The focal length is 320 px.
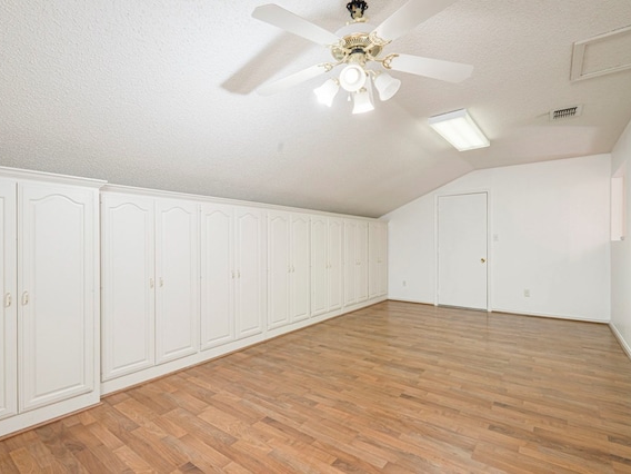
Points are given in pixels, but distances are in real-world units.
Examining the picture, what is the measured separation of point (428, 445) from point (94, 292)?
273cm

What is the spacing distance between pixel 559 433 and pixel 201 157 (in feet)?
11.4

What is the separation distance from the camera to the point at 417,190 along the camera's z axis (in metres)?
6.33

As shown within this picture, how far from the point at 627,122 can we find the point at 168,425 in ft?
18.1

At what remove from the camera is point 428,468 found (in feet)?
6.09

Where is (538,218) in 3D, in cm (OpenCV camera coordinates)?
(379, -31, 563)

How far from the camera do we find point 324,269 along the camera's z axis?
5.40 meters

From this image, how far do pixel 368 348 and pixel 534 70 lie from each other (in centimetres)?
317

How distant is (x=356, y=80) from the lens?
158 cm

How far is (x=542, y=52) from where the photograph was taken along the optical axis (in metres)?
2.32

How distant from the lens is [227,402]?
2608 millimetres

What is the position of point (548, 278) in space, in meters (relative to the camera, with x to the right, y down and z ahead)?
(3.88, 0.70, 5.53)

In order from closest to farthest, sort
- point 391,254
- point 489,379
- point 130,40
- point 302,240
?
point 130,40 → point 489,379 → point 302,240 → point 391,254

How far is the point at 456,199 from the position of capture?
20.9ft

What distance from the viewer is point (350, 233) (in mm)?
6038

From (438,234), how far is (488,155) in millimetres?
1899

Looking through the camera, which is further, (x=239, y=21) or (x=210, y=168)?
(x=210, y=168)

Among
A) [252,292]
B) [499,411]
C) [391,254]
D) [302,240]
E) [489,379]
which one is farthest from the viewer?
[391,254]

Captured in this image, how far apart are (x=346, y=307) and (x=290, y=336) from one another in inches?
65.4

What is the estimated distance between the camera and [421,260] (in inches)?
267

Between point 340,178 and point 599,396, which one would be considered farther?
point 340,178

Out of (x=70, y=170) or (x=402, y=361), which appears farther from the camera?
(x=402, y=361)

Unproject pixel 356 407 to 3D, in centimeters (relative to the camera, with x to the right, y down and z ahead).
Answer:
(31, 134, 254)
